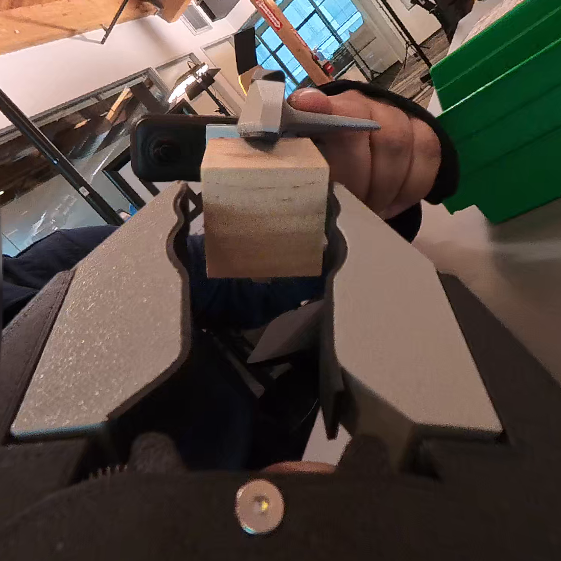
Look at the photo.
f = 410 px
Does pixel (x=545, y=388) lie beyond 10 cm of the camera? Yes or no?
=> no
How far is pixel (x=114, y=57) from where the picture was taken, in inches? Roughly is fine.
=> 171 in or so.
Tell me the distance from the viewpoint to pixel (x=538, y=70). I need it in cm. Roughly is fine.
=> Pixel (x=538, y=70) sits about 24 cm away.
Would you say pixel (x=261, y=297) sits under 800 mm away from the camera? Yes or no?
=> yes
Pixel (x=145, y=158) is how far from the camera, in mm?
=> About 257 mm.
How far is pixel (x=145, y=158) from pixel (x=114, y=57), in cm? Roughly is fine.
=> 515 cm or so.
